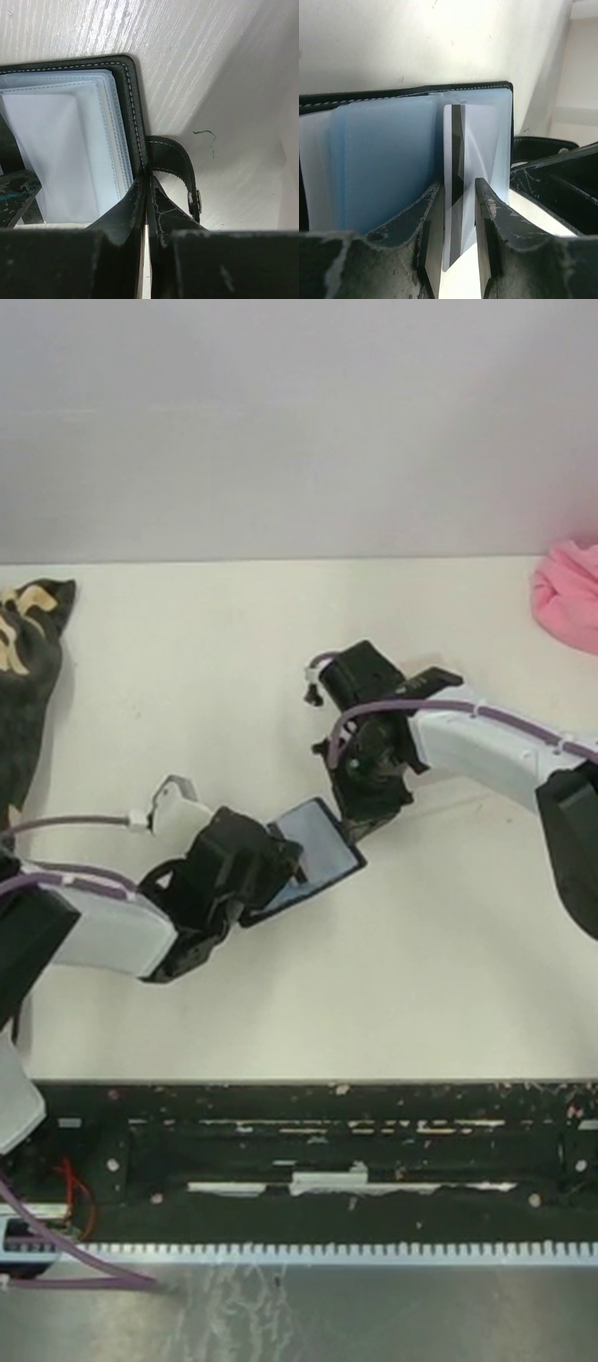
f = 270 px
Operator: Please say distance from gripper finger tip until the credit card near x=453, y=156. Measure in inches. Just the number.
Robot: 0.7
